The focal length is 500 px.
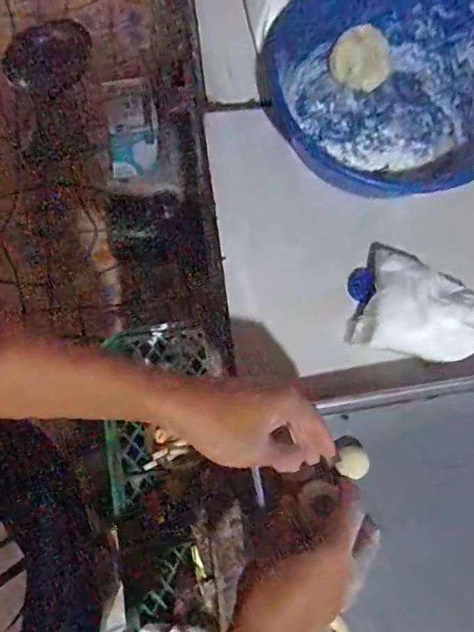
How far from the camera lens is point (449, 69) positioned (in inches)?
25.62

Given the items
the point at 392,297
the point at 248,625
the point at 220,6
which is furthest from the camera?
the point at 220,6

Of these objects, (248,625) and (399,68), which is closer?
(248,625)

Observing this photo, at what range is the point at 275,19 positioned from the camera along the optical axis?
2.045ft

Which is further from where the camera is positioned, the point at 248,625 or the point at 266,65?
the point at 266,65

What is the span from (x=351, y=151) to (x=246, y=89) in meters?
0.14

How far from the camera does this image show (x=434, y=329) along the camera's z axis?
523mm

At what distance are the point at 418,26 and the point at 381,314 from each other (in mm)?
342

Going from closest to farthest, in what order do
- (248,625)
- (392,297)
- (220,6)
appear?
(248,625) → (392,297) → (220,6)

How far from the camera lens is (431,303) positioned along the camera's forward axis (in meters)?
0.52

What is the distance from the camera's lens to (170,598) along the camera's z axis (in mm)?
586

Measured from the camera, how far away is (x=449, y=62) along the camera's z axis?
0.65 meters

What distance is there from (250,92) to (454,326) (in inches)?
13.61

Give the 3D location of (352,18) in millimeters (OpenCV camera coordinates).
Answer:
(121, -322, 630)

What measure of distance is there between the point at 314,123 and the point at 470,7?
0.621ft

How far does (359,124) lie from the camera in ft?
2.10

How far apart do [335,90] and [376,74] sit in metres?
0.05

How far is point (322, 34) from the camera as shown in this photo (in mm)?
631

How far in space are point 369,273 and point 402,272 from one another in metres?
0.04

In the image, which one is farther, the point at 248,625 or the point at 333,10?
the point at 333,10

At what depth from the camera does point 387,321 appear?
52.5cm

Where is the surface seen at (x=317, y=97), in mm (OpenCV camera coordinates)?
(87, -245, 639)

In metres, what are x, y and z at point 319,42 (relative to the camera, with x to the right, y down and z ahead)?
(0.087, -0.301, 0.634)
